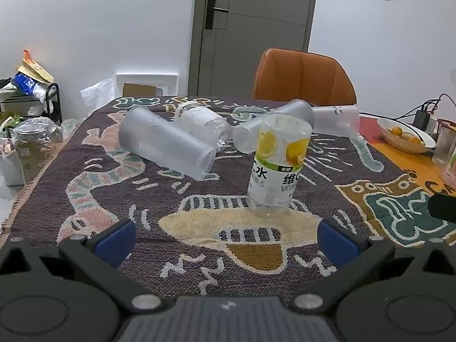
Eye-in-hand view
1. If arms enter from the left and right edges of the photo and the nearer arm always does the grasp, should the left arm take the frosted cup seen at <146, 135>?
Yes
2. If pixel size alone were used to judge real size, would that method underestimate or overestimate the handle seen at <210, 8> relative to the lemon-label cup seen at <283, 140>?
Underestimate
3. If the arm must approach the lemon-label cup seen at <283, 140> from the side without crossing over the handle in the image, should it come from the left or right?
Right
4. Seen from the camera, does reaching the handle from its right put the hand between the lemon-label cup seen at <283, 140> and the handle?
Yes
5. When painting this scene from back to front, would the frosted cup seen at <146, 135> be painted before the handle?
No
